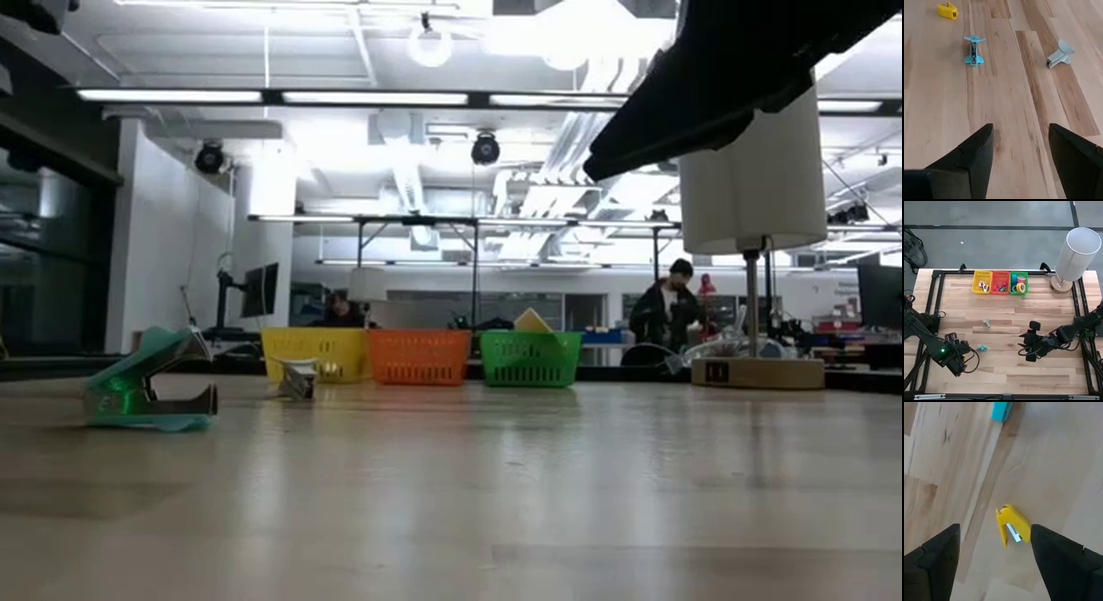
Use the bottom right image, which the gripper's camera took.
[request] Would you say the small yellow stapler at (1012, 526) is less than 5 inches from the gripper's fingertips? Reply YES or NO.
[reply] YES
